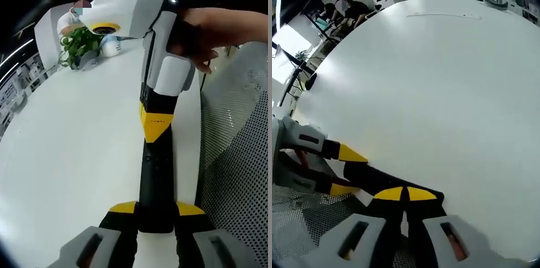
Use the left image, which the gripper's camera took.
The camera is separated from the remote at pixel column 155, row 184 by 11.6 cm.
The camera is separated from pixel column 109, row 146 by 18.4 cm.
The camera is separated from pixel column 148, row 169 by 12.9 cm.
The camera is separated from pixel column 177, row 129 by 17.1 cm.
